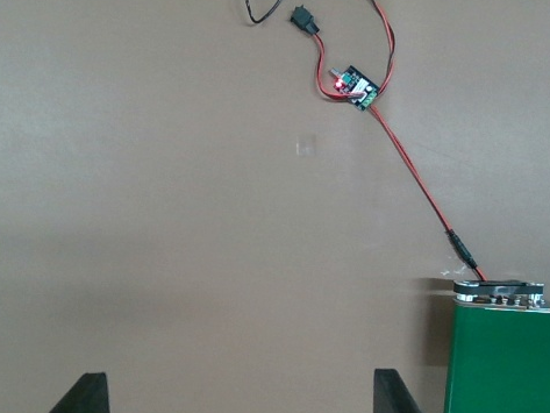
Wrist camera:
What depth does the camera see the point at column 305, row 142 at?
around 57.6 cm
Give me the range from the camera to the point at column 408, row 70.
around 57.6 cm
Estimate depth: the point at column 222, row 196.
around 57.7 cm
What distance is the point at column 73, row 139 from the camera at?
around 56.7 cm
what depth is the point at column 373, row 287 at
around 58.9 cm
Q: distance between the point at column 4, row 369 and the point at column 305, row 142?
around 48.9 cm
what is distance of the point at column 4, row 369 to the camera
around 57.8 cm
